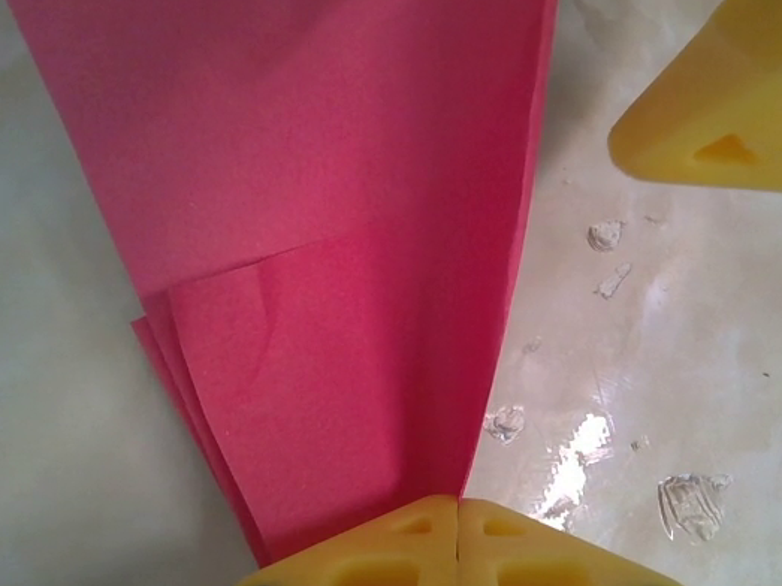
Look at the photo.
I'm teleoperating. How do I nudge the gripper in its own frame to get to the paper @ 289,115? 31 mm to the left, 57 mm up, 43 mm forward.
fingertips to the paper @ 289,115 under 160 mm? Yep.
